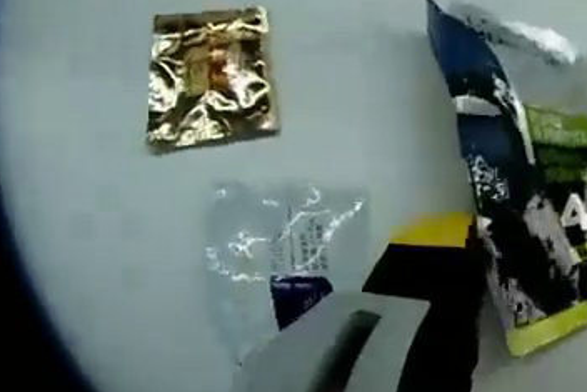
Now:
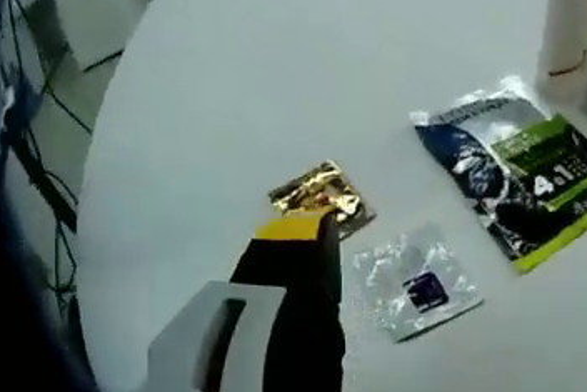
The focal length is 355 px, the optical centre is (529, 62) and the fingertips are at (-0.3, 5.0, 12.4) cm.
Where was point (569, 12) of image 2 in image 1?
out of view
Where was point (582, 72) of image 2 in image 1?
out of view
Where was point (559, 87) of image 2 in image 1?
out of view
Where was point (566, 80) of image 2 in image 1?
out of view
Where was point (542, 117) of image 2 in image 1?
out of view
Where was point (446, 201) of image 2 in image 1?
[404, 163]
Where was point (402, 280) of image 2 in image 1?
[274, 271]
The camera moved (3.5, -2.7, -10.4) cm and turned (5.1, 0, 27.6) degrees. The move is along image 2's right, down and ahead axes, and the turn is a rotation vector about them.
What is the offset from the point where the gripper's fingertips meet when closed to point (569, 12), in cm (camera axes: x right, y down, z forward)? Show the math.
In image 1: out of view, so can't triangulate
Estimated depth ≈ 27.9 cm
Right of the camera = (x - centre x) · depth / focal length = (569 - 529) · 27.9 / 355 = 3.1 cm
Down from the camera = (y - centre y) · depth / focal length = (12 - 62) · 27.9 / 355 = -3.9 cm
From the fingertips = (right, down, depth) - fingertips = (3.1, -3.9, 27.9) - (-0.3, 5.0, 12.4) = (3.4, -8.9, 15.5) cm
Would the fingertips close on that exact spot? no
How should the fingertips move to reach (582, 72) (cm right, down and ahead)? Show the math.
In image 1: out of view, so can't triangulate
Estimated depth ≈ 31.2 cm
Right of the camera = (x - centre x) · depth / focal length = (582 - 529) · 31.2 / 355 = 4.7 cm
Down from the camera = (y - centre y) · depth / focal length = (72 - 62) · 31.2 / 355 = 0.9 cm
From the fingertips = (right, down, depth) - fingertips = (4.7, 0.9, 31.2) - (-0.3, 5.0, 12.4) = (5.0, -4.1, 18.8) cm
Would the fingertips close on that exact spot? no
